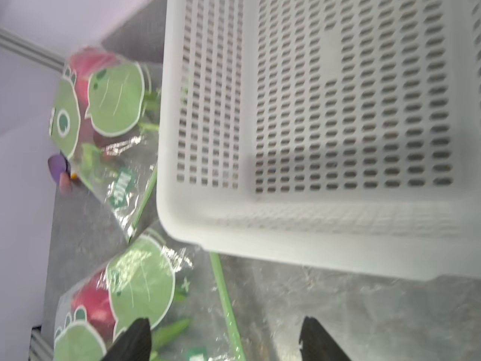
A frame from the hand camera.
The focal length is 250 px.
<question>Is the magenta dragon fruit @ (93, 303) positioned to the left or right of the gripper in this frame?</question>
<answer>left</answer>
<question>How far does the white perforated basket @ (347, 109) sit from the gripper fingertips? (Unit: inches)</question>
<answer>8.7 inches</answer>
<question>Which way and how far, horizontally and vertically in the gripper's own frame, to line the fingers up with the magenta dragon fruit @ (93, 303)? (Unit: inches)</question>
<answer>left by 7.0 inches, then down by 7.7 inches</answer>
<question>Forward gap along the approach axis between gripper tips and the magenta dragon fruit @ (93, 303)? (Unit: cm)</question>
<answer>18.1 centimetres</answer>
